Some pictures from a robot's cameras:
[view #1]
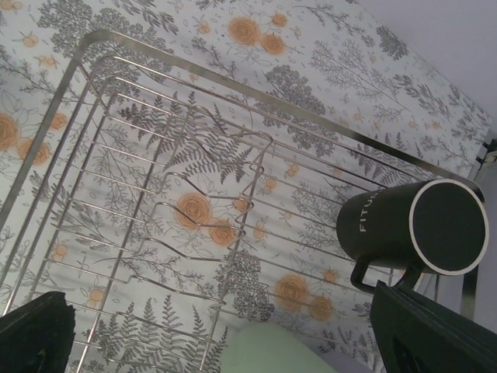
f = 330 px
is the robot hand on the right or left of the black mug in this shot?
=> Left
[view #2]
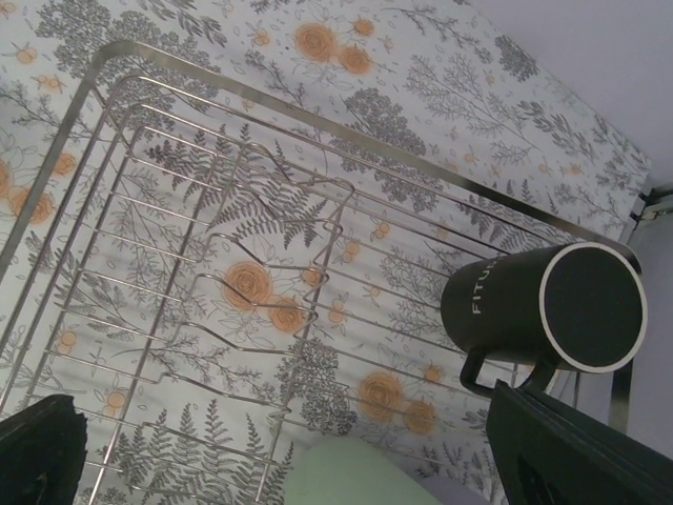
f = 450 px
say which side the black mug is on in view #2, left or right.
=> Right
